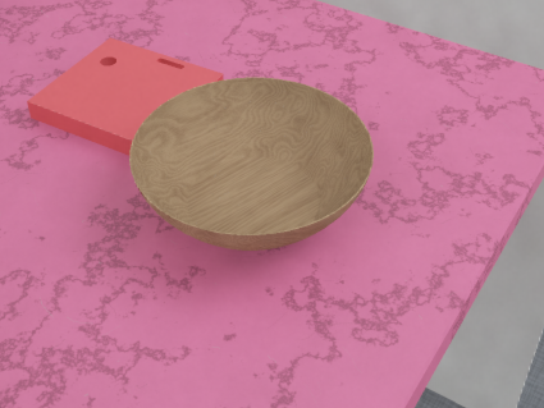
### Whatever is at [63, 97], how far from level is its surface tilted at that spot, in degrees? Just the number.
0

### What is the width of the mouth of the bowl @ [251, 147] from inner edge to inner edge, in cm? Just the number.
16

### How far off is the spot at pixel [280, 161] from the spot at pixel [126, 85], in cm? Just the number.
15

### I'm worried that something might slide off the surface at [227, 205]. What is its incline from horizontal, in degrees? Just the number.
0

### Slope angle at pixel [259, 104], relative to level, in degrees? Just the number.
58

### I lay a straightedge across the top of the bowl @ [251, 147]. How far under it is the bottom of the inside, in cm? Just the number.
5

